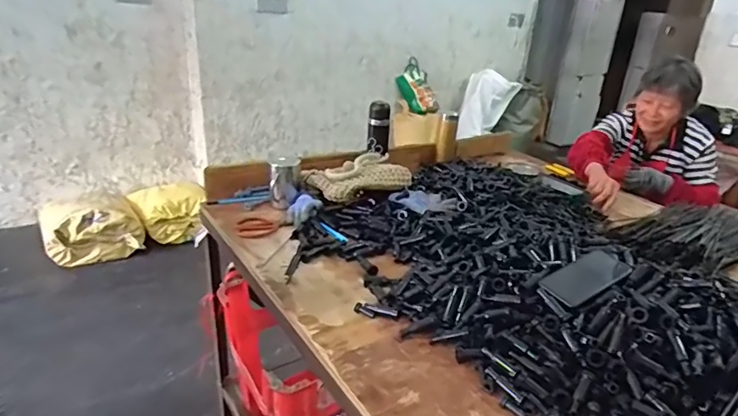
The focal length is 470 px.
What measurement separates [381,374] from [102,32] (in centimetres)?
229.3

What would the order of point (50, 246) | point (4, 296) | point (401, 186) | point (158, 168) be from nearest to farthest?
point (401, 186), point (4, 296), point (50, 246), point (158, 168)

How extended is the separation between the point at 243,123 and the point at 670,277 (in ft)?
7.427

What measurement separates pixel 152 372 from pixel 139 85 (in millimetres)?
1553

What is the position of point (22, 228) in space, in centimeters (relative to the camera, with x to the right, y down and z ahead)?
(-159.7, 9.4, 229.9)

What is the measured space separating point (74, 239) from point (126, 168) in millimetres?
548

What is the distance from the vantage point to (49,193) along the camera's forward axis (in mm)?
2466

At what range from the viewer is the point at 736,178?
2.049m

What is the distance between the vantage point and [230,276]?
128.2 cm

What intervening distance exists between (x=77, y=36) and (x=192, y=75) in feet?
1.734

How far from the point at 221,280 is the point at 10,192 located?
5.781 feet

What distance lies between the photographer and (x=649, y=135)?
4.731 ft

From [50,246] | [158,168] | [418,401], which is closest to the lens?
[418,401]

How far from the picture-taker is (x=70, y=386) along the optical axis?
1.550 meters

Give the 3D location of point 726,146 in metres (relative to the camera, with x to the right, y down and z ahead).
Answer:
(1.609, -0.274, 2.022)

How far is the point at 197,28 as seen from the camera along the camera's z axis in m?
2.365

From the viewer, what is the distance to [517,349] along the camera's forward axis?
28.25 inches

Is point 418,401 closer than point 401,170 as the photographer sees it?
Yes

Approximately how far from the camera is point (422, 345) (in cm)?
74.8

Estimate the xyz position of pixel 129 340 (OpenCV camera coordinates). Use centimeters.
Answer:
(-84.1, 46.7, 172.9)

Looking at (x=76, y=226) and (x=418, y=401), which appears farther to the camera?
(x=76, y=226)

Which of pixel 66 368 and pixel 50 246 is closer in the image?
pixel 66 368

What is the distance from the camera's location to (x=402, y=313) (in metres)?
0.806
